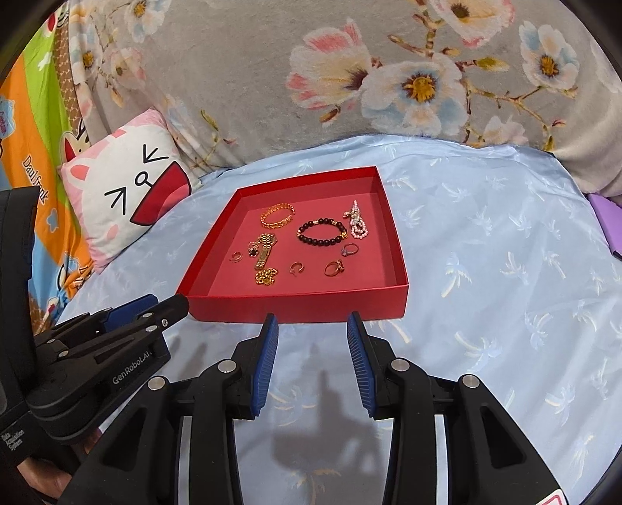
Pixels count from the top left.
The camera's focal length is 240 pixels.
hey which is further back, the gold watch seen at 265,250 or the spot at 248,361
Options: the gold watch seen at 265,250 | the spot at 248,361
the gold watch seen at 265,250

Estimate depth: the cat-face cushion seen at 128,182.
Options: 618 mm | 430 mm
430 mm

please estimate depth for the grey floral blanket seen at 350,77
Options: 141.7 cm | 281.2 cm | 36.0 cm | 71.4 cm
36.0 cm

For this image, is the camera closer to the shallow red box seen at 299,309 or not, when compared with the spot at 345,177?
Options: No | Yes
Yes

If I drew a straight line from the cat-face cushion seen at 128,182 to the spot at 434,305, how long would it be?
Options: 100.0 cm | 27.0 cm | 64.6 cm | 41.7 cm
64.6 cm

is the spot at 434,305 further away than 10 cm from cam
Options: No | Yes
Yes

